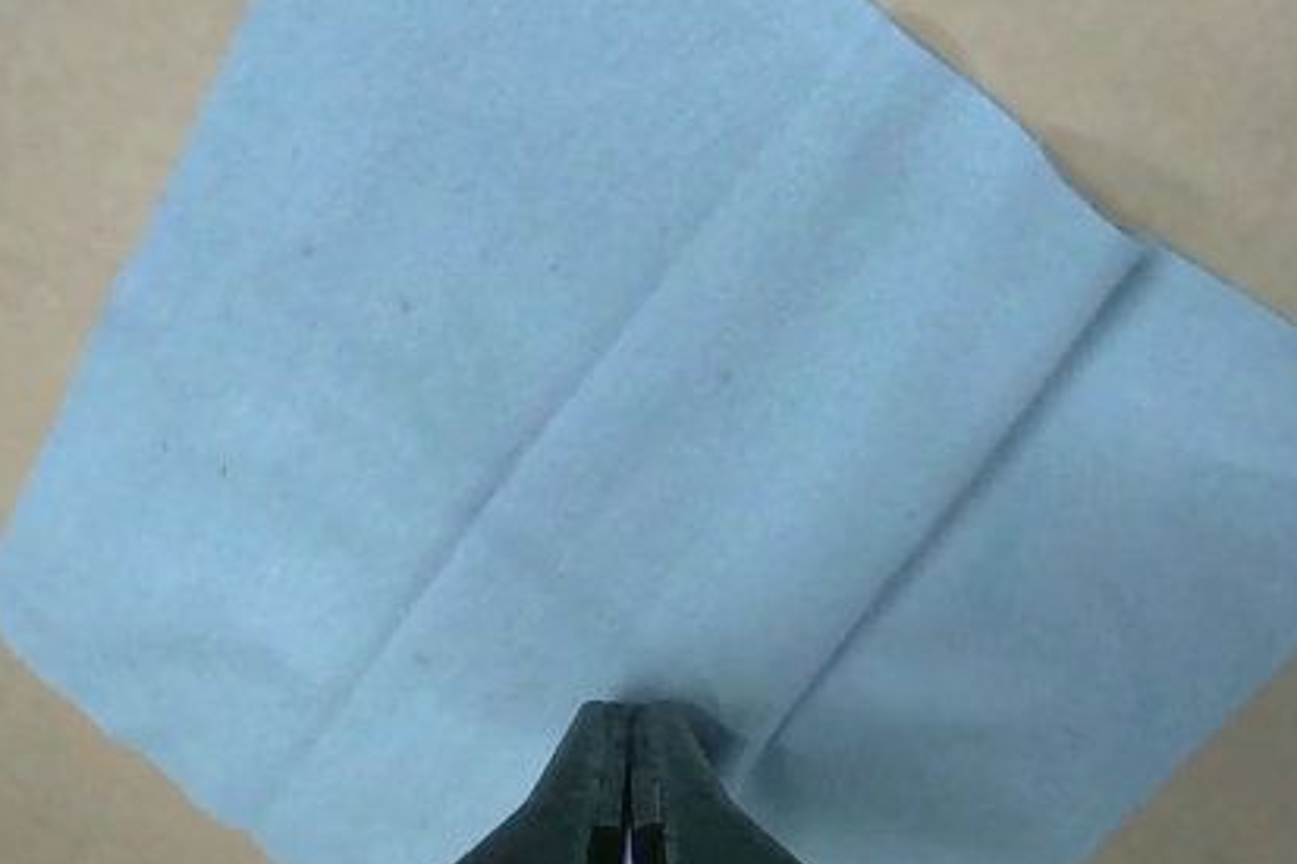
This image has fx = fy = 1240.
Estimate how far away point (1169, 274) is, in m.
0.116
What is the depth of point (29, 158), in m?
0.140
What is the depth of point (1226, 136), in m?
0.110
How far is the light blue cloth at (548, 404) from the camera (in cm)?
14.0
